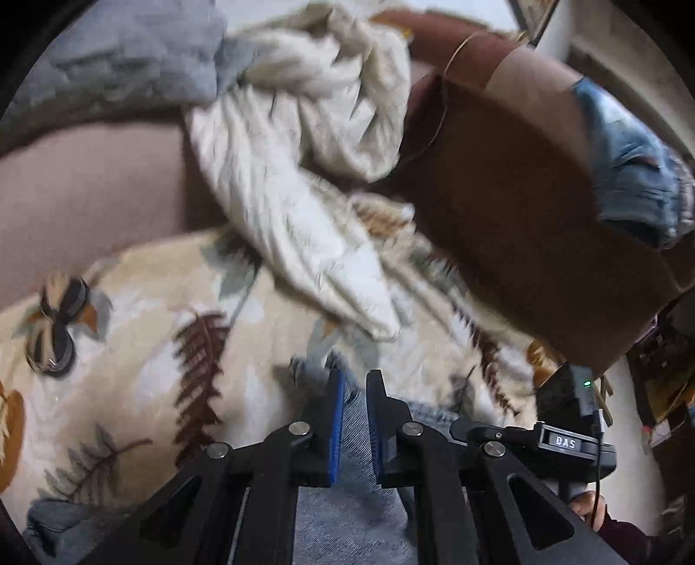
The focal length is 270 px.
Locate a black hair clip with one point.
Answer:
[57, 326]

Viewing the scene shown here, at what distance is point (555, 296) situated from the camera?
1.381ft

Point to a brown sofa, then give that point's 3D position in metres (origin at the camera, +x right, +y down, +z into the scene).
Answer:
(500, 196), at (0.294, -0.216, 0.434)

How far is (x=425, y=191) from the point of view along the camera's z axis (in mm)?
534

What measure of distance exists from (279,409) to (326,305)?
0.118 m

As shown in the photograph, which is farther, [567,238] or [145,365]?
[567,238]

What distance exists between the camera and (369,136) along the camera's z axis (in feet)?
1.386

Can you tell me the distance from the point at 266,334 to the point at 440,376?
20.2 centimetres

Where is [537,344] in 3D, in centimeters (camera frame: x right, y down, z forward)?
(30.6, 6.4, 35.8)

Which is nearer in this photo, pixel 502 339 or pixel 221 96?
pixel 221 96

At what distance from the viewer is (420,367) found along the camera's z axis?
29.4 centimetres

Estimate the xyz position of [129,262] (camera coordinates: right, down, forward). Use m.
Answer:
(-0.243, -0.047, 0.215)

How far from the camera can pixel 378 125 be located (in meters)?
0.416

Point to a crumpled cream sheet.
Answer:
[304,174]

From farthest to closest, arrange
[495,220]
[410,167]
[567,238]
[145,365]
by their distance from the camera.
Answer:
[410,167], [495,220], [567,238], [145,365]

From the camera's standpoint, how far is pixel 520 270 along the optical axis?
457 millimetres

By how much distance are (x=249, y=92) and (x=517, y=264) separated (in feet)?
1.818

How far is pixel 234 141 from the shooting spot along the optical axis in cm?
24.6

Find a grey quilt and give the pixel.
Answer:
(130,57)

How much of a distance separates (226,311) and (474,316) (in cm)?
34.5

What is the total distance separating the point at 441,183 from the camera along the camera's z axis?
1.666 feet
